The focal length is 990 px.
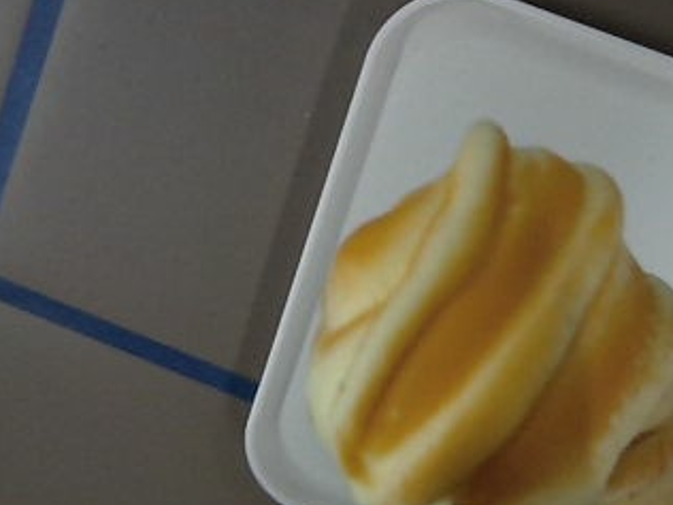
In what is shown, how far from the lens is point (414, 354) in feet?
0.47

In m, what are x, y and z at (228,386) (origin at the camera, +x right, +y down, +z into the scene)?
(-0.041, 0.052, 0.399)

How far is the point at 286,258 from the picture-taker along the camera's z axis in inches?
14.70

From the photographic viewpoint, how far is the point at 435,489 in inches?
5.49

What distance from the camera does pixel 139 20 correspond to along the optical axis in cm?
34.4

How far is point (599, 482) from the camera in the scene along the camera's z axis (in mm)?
139

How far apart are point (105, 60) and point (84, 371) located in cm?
12.6

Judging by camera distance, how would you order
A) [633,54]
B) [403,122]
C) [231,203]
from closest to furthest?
[633,54]
[403,122]
[231,203]

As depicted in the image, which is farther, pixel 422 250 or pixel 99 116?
pixel 99 116

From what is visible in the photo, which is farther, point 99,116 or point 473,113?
point 99,116

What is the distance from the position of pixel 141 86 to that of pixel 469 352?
0.24m

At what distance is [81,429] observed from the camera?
0.42 meters

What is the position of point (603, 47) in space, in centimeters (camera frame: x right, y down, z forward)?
(8.9, -6.8, 32.0)

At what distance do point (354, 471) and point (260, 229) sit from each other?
22.9 cm

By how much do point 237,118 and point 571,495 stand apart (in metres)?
0.24

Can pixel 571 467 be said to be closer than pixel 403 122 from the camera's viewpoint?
Yes

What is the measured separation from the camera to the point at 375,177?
354 mm

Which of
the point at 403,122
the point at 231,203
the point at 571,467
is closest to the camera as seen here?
the point at 571,467

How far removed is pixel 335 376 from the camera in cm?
15.1

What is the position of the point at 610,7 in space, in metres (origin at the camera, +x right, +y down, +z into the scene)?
(0.091, -0.082, 0.319)

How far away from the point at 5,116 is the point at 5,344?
0.306 ft

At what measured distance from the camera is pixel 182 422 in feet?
1.34
